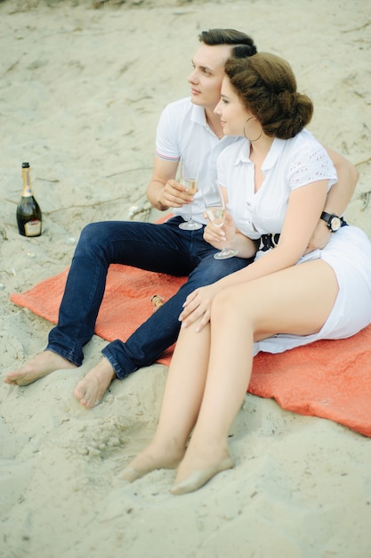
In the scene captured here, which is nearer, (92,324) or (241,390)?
(241,390)

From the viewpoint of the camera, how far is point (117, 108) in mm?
5590

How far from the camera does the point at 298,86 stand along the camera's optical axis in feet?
16.9

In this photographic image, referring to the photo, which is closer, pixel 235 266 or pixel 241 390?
pixel 241 390

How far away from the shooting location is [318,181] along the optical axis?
2777 mm

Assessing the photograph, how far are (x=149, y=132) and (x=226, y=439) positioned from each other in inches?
137

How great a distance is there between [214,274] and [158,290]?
0.70 m

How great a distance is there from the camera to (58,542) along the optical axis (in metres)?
2.09

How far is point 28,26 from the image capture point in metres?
6.73

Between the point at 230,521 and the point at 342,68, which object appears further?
the point at 342,68

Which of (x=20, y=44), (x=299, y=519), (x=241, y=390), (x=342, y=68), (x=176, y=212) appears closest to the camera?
(x=299, y=519)

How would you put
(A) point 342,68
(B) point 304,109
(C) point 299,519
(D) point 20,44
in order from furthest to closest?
(D) point 20,44, (A) point 342,68, (B) point 304,109, (C) point 299,519

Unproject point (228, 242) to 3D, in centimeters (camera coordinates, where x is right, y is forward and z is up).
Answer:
(21, 306, 18)

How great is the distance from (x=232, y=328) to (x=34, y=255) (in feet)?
6.79

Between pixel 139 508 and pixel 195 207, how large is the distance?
1.85m

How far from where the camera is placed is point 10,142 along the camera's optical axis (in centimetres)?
528

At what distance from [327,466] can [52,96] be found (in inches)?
185

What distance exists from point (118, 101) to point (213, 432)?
13.3 ft

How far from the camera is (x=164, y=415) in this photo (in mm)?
2469

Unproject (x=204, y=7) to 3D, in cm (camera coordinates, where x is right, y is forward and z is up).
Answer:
(19, 644, 278)

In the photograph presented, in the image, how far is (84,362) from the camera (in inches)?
123

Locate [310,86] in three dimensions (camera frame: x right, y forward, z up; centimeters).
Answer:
(102, 512, 157)

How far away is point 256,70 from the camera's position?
2783 mm
